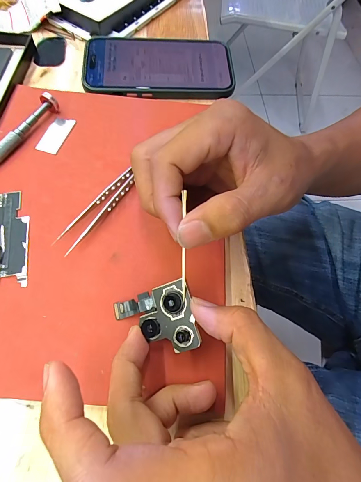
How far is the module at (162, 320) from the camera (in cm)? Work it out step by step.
Edges: (115, 317), (189, 293)
Actual size across the line of sight ~ 4.6 cm
Size in pixels = sqrt((189 - 115)**2 + (317 - 293)**2) = 78 px
Focal length ~ 280 px
Distance = focal length * actual size / size in pixels = 280 * 4.6 / 78 = 16.5 cm
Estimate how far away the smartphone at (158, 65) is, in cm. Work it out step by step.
Edges: (82, 67), (234, 72)
Actual size across the line of sight ~ 15.3 cm
Size in pixels = sqrt((234 - 82)**2 + (72 - 67)**2) = 152 px
Distance = focal length * actual size / size in pixels = 280 * 15.3 / 152 = 28.2 cm
